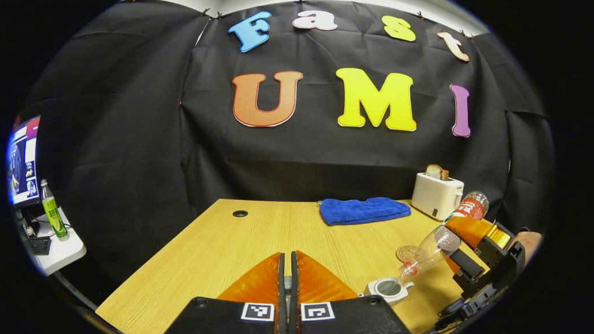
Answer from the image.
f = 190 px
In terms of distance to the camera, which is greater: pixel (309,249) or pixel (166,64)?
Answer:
Pixel (166,64)
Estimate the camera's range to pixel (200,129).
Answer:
28.4 inches
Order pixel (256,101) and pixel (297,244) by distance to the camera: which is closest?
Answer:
Pixel (297,244)
